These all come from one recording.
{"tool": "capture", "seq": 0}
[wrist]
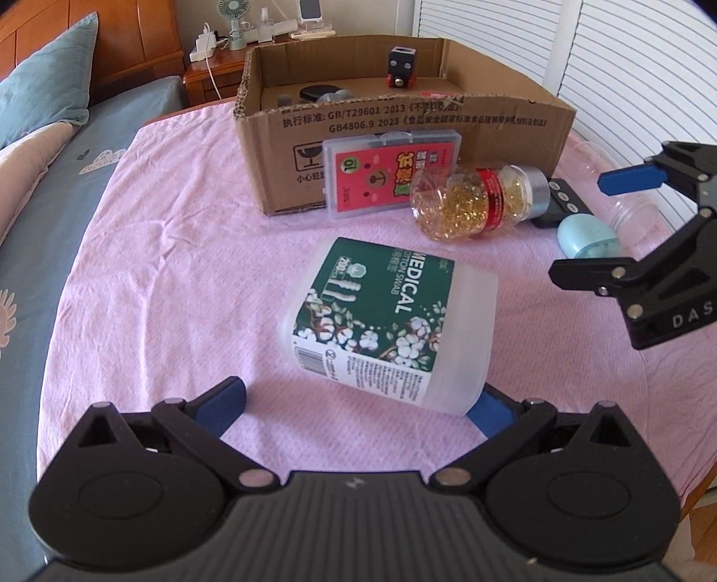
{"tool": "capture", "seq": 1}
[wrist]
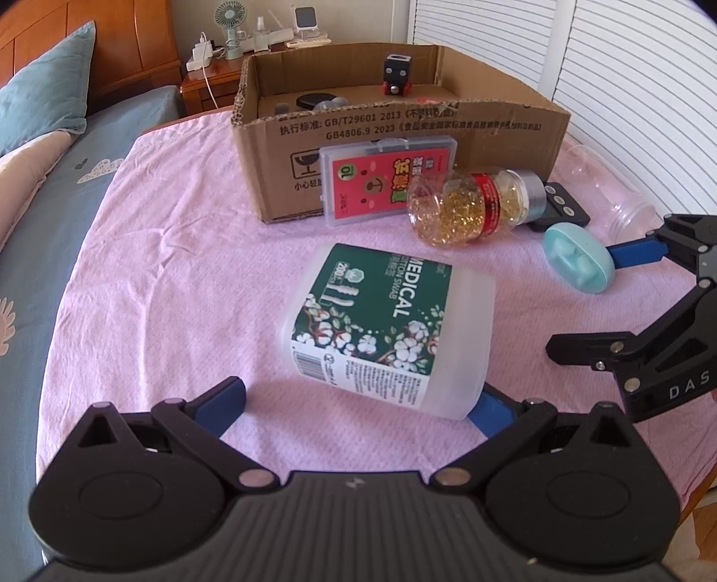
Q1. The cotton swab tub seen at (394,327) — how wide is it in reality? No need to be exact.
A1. 8cm.

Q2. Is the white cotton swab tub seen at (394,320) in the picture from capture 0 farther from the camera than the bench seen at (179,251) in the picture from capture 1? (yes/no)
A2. No.

